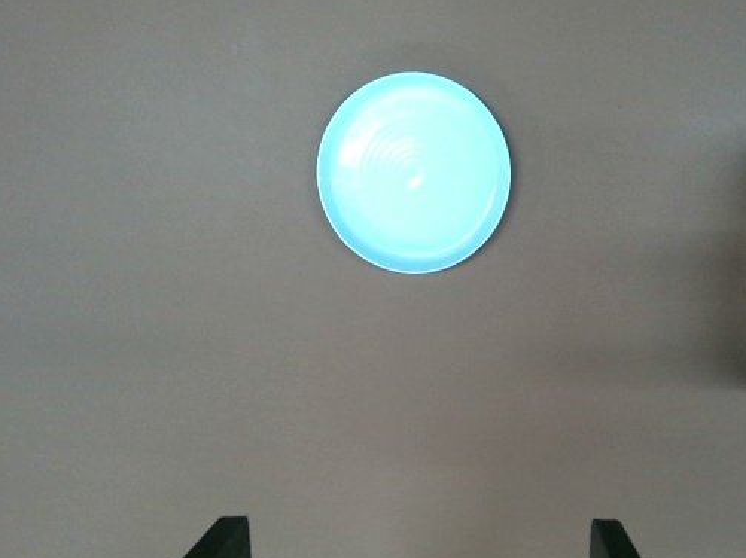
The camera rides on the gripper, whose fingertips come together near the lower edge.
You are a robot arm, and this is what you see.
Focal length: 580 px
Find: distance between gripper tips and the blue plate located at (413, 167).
0.448 metres
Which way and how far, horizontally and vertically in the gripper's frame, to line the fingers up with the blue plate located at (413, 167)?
0.031 metres to the left, then 0.187 metres up
